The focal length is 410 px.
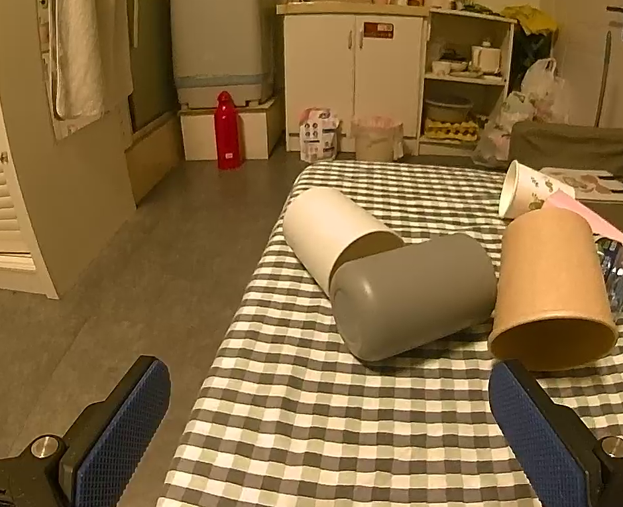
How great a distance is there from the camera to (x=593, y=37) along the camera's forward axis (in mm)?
1407

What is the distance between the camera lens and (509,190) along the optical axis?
460mm

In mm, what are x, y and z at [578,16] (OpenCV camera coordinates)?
(1370, -1226, 1503)

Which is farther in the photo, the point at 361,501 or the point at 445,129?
the point at 445,129

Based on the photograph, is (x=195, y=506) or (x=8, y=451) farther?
(x=8, y=451)

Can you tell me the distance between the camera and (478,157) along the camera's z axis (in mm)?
1986

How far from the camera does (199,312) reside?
109.1 centimetres

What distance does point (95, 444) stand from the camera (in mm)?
70

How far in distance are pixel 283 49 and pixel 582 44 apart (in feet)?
5.186

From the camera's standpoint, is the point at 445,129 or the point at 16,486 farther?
the point at 445,129

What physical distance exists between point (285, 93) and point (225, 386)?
1996mm

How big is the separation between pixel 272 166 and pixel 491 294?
1836 mm

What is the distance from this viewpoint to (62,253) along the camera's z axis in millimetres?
1144

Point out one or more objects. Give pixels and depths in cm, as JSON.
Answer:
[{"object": "checked-cloth tabletop", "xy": [344, 490], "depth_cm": 19.3}]

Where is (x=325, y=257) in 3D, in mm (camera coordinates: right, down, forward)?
(10, 3, 303)

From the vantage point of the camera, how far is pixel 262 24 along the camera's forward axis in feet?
5.863

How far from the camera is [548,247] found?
229 millimetres

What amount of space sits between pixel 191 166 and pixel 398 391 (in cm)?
197.8
